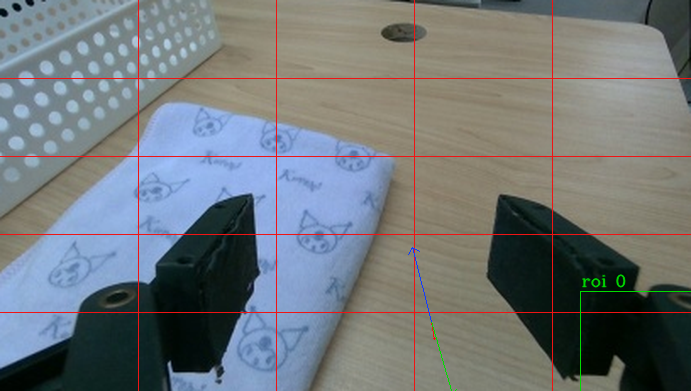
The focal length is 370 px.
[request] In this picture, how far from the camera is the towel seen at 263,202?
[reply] 20.8cm
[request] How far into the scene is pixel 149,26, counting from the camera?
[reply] 30.6cm
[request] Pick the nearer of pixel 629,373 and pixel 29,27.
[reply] Pixel 629,373
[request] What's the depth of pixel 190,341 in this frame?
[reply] 6.9cm
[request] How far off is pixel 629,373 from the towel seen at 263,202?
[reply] 17.4cm
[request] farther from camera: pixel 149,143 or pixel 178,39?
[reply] Pixel 178,39
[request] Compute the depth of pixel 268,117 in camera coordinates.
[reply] 30.7cm
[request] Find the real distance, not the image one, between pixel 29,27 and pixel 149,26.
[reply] 20.1cm
